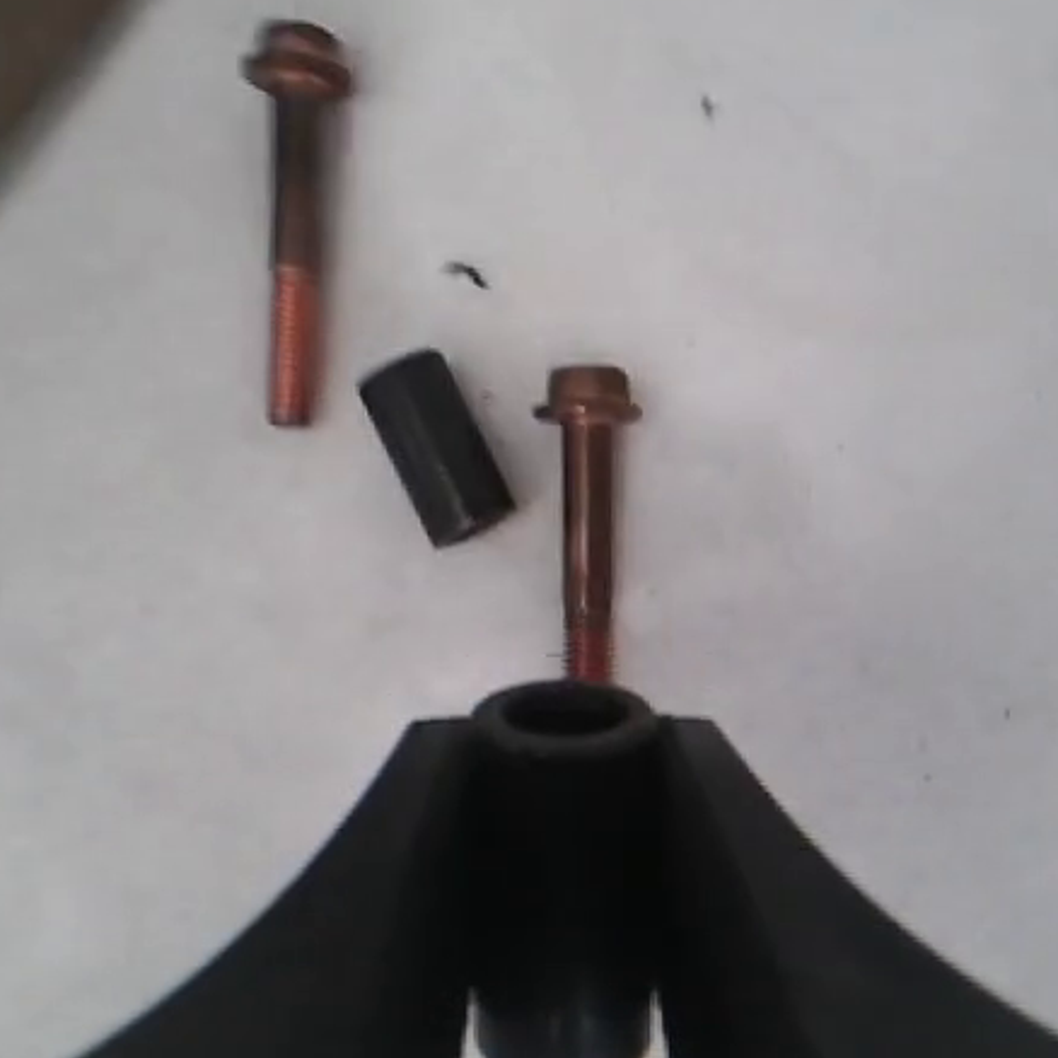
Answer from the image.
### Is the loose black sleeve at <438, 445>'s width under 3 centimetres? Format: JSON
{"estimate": true}

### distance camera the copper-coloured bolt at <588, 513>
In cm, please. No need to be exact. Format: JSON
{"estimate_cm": 21}

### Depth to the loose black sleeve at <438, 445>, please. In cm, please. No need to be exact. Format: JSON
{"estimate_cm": 21}

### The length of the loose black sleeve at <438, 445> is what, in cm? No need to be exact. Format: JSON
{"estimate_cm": 3}

